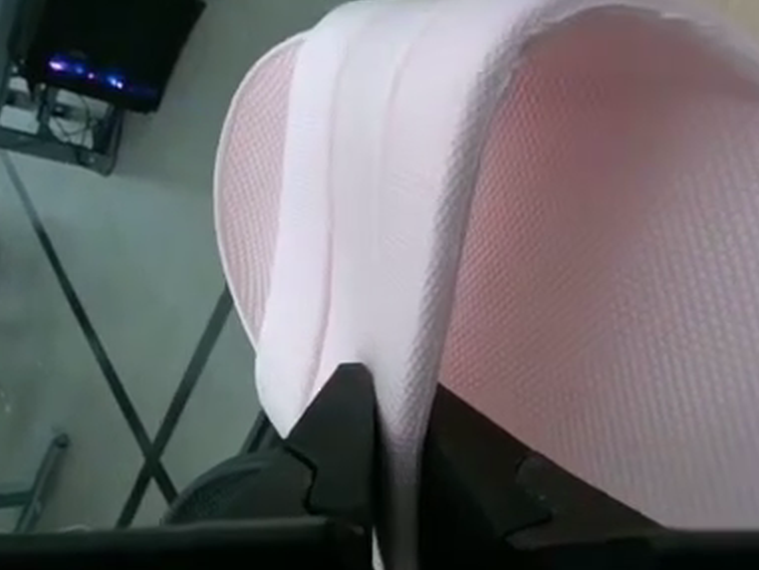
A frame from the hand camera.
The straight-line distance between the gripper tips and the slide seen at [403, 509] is 2.6 centimeters.
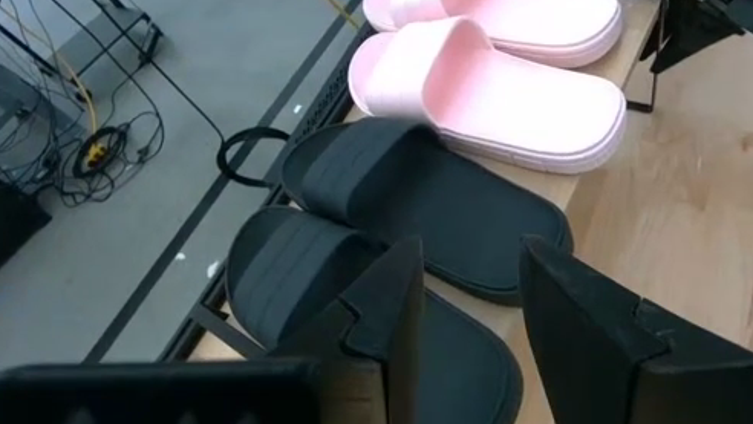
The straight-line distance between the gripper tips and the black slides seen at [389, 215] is 24.7 centimeters.
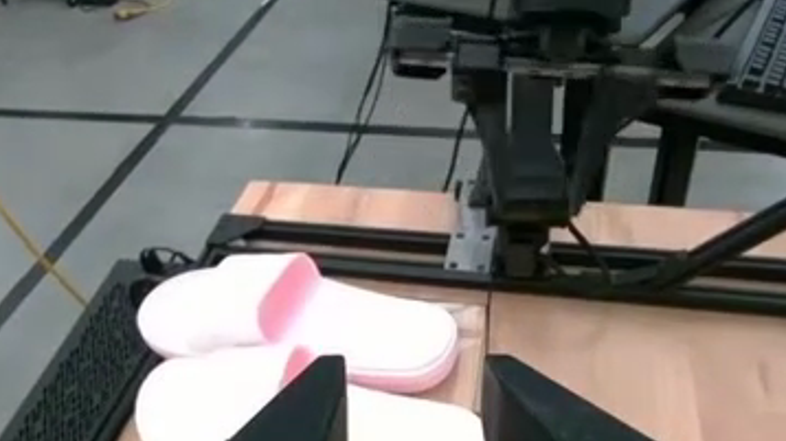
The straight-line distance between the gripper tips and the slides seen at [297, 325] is 43.7 centimeters.
